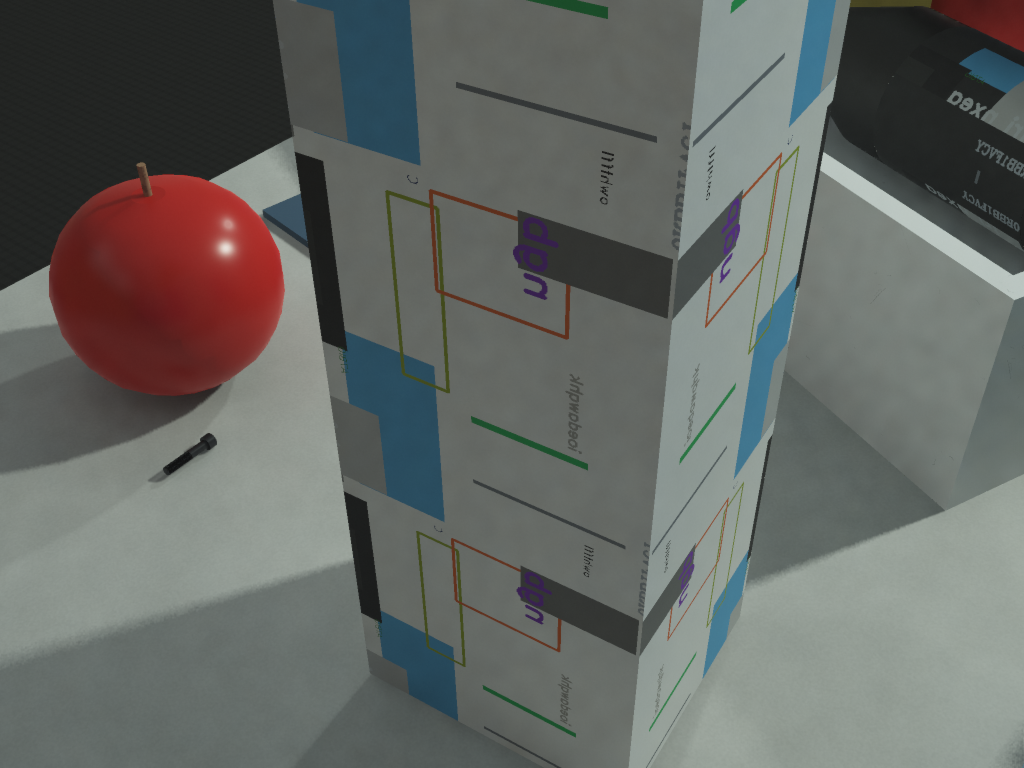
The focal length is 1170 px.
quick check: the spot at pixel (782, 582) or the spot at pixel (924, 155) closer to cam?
the spot at pixel (782, 582)
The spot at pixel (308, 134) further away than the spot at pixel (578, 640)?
nope
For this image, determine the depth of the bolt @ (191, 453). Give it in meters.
about 0.355 m
